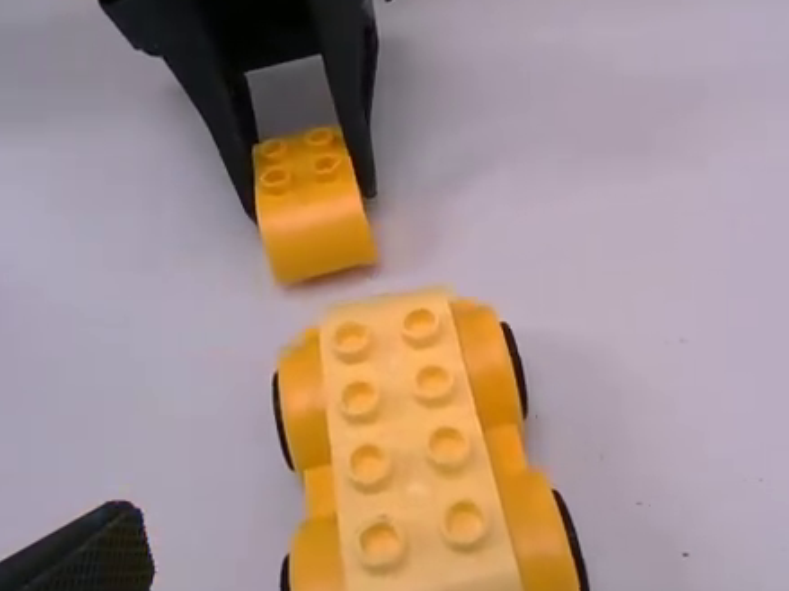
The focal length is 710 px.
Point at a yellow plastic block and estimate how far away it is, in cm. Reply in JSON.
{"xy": [308, 200], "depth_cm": 21.3}
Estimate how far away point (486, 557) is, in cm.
13.0
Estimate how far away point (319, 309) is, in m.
0.220
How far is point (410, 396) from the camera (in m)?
0.152
